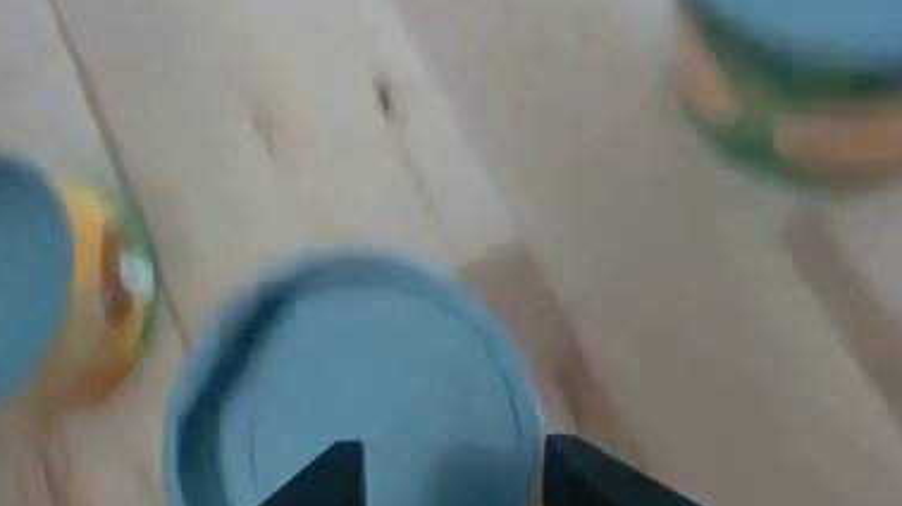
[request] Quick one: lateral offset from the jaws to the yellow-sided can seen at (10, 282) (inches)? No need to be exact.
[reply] 4 inches to the left, roughly.
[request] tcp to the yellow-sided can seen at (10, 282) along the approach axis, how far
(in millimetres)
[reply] Around 91 millimetres forward.
